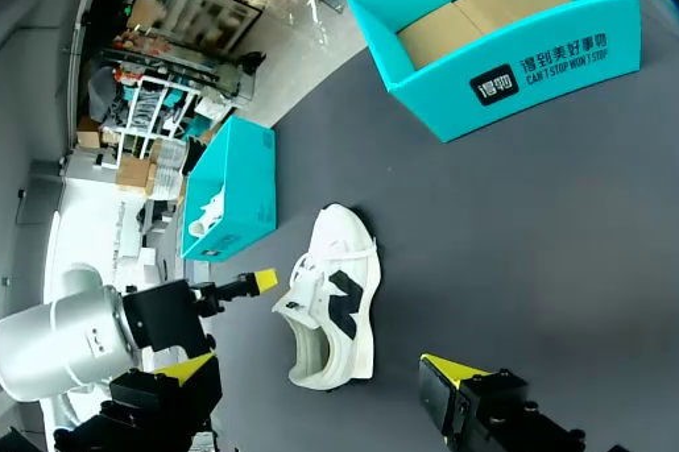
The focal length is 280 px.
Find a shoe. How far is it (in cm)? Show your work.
Location: (336, 297)
Edges: (319, 391), (334, 203)
Size in pixels = √((334 - 319)² + (391 - 203)²) = 189 px
Actual size ≈ 28.8 cm
Distance = focal length × actual size / size in pixels = 280 × 28.8 / 189 = 42.7 cm
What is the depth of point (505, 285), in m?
0.273
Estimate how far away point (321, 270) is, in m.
0.394
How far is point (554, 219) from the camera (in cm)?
23.0
